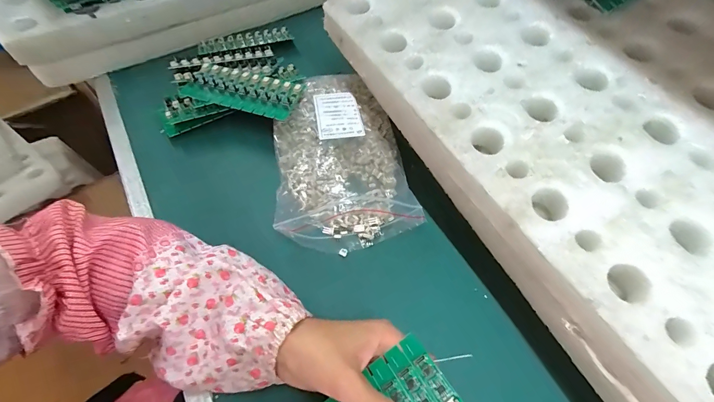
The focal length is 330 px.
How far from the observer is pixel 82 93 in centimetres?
84.8

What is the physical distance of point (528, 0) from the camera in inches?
13.89

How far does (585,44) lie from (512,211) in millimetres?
205

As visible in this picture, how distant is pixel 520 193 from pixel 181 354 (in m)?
0.283

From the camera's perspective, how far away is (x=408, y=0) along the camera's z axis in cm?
35.5

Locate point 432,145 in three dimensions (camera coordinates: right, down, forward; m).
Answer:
(0.067, -0.049, 0.294)

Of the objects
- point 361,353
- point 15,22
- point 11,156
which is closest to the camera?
point 361,353

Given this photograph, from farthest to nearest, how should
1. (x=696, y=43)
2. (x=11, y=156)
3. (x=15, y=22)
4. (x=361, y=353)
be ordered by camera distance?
1. (x=11, y=156)
2. (x=15, y=22)
3. (x=696, y=43)
4. (x=361, y=353)

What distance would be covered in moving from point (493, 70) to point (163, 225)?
34.1 centimetres

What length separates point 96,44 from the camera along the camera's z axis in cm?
43.9

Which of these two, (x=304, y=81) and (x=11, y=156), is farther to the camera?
(x=11, y=156)

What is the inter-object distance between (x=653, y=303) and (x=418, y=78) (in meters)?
0.243

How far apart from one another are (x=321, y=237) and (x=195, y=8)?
1.293ft

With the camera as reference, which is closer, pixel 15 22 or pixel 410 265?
pixel 410 265

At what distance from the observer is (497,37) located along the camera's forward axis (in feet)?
1.073

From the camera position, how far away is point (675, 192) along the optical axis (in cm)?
24.3

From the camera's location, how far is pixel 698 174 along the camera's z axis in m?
0.249

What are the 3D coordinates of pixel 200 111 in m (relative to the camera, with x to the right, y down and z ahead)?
(-0.189, -0.108, 0.398)

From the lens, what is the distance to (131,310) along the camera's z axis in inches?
9.65

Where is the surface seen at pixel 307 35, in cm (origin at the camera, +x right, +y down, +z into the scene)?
(-9.1, -30.2, 60.0)

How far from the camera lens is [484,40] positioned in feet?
1.068

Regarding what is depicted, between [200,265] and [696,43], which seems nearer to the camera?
[200,265]

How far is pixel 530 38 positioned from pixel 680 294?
0.249 meters
